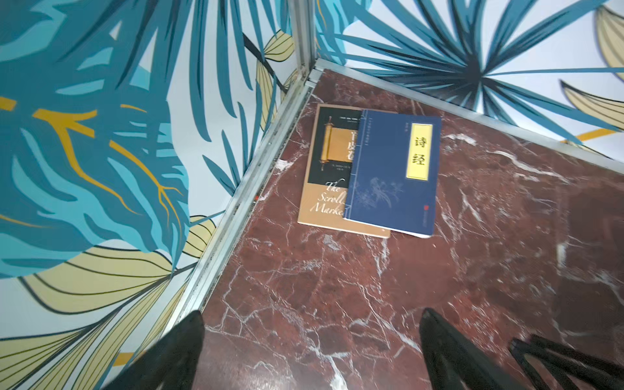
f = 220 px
Is the gap between the fingertips and the tan-and-dark book at column 336, row 122 smaller than 9 inches? (yes/no) Answer: no
How far am I from the navy book at column 391, row 194, measured at the fingertips? (in inches) Answer: 11.0
